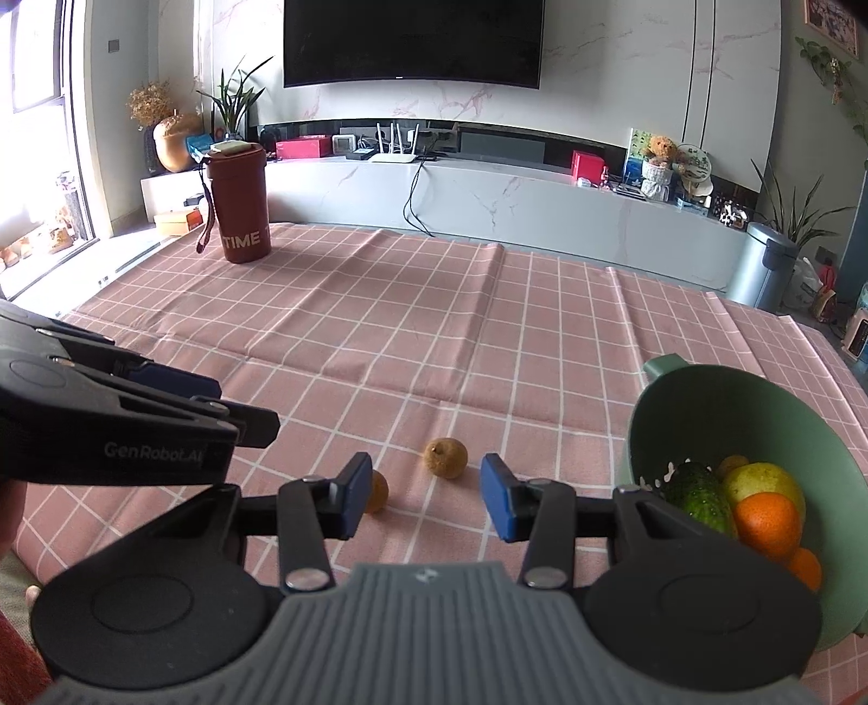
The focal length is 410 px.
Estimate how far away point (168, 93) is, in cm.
169.7
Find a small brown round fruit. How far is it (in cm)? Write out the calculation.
Pixel: (444, 456)
Edges: (424, 452), (466, 463)
Span in the image = √((466 - 424)² + (463 - 452)²) = 43 px
Actual span ≈ 2.7 cm
Distance from the camera = focal length · actual span / span in the image = 410 · 2.7 / 43 = 25.7 cm
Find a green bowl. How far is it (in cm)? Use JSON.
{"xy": [706, 415], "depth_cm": 23.1}
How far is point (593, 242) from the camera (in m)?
1.598
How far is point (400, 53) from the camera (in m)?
1.414
